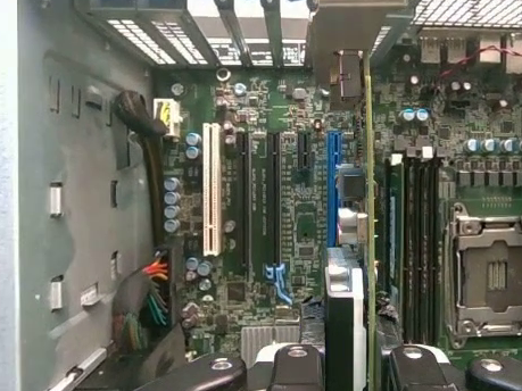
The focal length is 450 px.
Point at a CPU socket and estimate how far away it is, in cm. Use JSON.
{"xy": [499, 255], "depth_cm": 31.5}
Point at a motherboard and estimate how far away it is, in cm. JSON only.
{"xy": [479, 142], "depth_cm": 31.3}
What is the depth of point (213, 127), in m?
0.29
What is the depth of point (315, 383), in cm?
9.3
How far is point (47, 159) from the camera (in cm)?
17.5
